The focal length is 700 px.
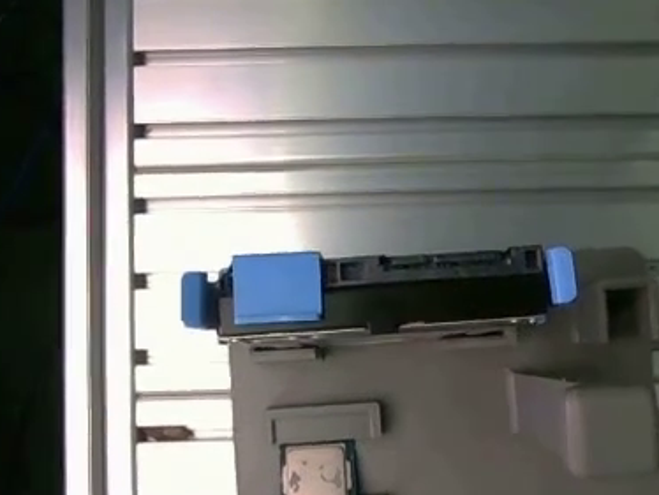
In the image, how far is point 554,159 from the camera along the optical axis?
0.366 meters

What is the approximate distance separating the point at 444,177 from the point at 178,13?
0.167 metres

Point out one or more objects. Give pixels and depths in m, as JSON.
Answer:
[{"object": "small processor chip", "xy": [316, 480], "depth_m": 0.337}, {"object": "disk", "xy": [377, 295], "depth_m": 0.209}, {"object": "grey fixture plate", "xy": [432, 451], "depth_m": 0.343}]

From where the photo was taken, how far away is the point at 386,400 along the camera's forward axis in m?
0.347

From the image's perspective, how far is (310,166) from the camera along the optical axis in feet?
1.228

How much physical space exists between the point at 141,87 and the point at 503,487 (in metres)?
0.281

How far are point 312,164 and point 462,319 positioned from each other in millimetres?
186

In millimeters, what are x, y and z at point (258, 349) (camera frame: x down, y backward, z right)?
(52, -352, -35)

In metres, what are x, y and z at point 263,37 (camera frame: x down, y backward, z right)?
(-0.111, -0.385, -0.034)

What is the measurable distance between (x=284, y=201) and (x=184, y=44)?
10.0 centimetres

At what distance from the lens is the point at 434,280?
20.9 centimetres

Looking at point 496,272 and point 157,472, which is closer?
point 496,272

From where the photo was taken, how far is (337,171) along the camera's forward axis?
1.224ft

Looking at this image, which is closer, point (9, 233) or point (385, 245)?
point (385, 245)

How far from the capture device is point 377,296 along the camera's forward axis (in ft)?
0.686

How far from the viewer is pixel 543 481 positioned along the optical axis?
13.29 inches

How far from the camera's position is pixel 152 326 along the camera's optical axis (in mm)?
370
